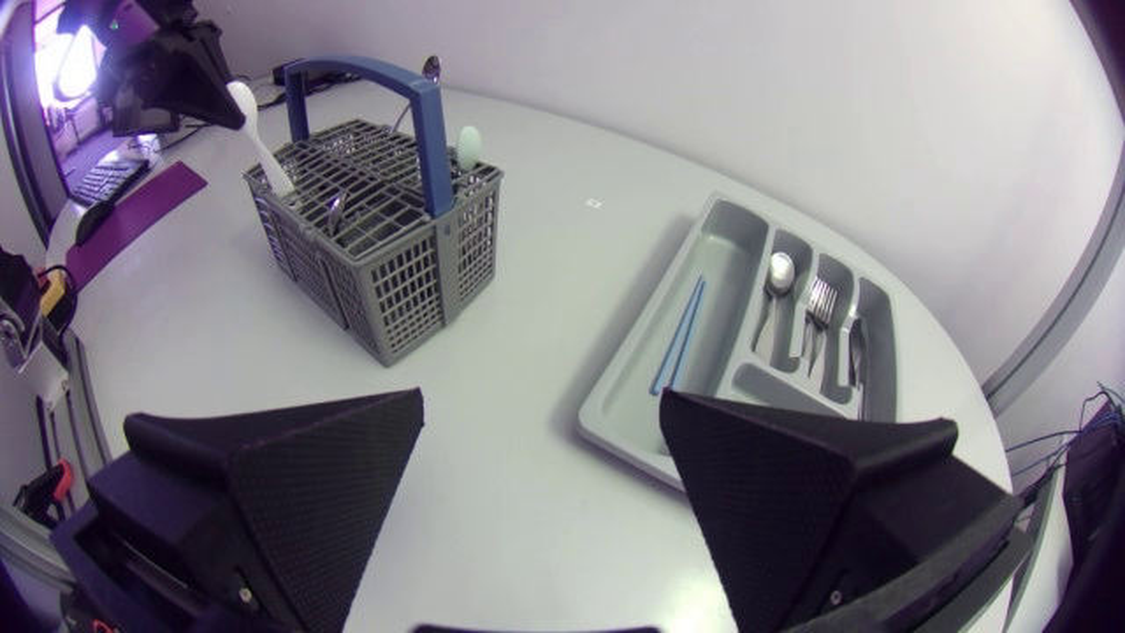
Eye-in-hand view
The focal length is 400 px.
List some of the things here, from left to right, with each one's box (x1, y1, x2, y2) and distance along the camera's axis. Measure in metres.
1. white plastic spoon: [227, 81, 295, 197]; 0.191 m
2. gray cutlery basket: [244, 58, 503, 366]; 0.258 m
3. gray cutlery tray: [580, 195, 898, 487]; 0.476 m
4. blue chopstick: [650, 276, 705, 396]; 0.358 m
5. silver spoon: [754, 251, 795, 362]; 0.416 m
6. silver fork: [802, 276, 837, 389]; 0.407 m

